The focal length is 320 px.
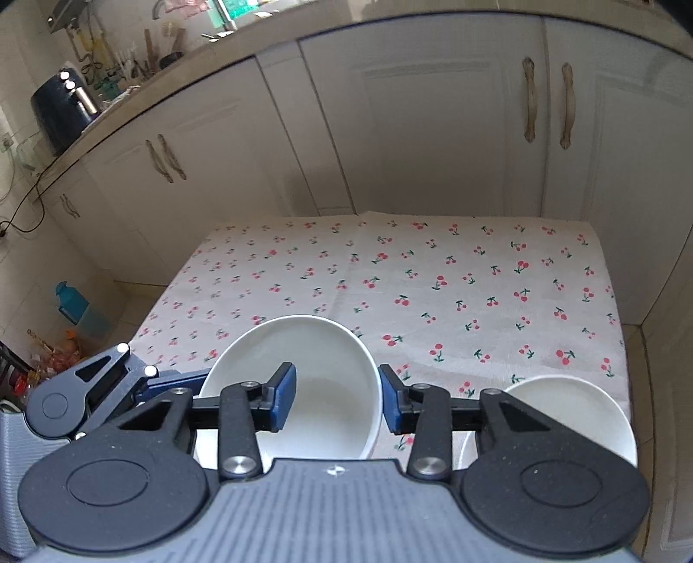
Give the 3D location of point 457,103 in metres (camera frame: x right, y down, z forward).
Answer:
(0.191, -0.302, 0.414)

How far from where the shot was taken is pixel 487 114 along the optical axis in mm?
409

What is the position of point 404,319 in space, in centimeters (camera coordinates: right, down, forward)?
(6.2, 2.1, 28.7)

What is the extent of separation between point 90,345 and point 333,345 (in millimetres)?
1720

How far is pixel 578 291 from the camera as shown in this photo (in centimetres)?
24.0

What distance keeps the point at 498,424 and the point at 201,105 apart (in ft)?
2.36

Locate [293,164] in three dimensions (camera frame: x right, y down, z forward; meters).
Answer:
(-0.086, -0.270, 0.616)

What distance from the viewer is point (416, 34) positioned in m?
0.34

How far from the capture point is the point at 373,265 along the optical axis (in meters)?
0.34

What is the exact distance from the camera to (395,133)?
49.5 centimetres

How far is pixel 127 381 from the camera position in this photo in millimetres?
151

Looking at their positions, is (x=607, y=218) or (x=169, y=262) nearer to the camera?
(x=607, y=218)

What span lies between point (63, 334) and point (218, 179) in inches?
53.81

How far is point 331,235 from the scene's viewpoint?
401mm

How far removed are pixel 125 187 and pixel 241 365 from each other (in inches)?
39.04

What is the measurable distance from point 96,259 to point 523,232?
1.84 m

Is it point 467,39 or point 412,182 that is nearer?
point 467,39

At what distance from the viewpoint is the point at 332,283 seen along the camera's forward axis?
1.131 feet

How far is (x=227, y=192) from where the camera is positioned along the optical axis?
733mm

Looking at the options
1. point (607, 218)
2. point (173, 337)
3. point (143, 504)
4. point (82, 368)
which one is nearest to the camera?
point (143, 504)

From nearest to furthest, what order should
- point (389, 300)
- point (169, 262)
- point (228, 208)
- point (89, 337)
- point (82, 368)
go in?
point (82, 368)
point (389, 300)
point (228, 208)
point (169, 262)
point (89, 337)

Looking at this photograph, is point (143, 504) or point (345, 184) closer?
point (143, 504)

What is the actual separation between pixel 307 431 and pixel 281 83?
1.809 ft
